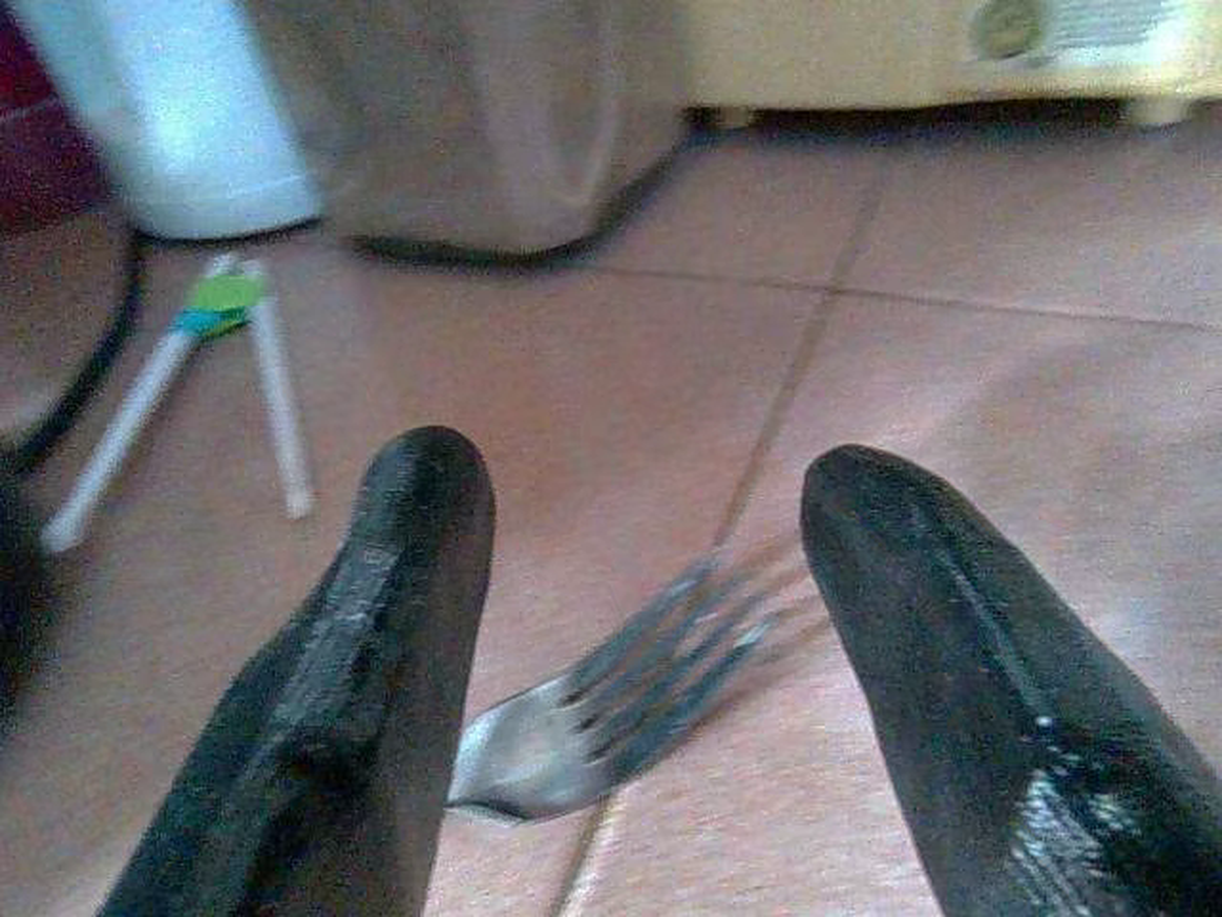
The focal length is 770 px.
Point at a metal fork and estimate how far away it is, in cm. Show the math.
Pixel: (541, 755)
Edges: (598, 645), (671, 748)
Size in pixels = sqrt((671 - 598)^2 + (748 - 645)^2) = 126 px
True size: about 2.4 cm
Depth = focal length * true size / size in pixels = 770 * 2.4 / 126 = 14.7 cm
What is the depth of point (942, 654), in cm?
6.9
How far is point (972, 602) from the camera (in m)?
0.067
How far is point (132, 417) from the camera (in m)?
0.214
